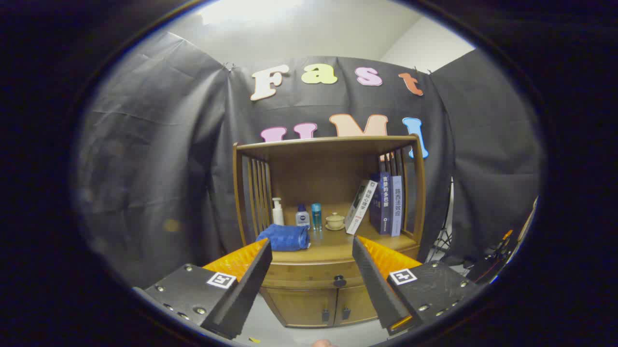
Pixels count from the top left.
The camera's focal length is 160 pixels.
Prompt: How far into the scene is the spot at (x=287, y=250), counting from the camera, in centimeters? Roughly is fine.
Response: about 45 centimeters

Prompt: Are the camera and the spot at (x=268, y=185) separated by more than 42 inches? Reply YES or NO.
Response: NO

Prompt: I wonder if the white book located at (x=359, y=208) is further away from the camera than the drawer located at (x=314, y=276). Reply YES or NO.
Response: YES

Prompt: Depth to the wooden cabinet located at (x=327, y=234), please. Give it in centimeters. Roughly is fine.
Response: about 61 centimeters

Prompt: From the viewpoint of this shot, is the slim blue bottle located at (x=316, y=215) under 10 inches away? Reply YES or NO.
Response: NO

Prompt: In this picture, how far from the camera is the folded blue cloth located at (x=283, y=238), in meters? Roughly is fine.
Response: about 0.46 meters

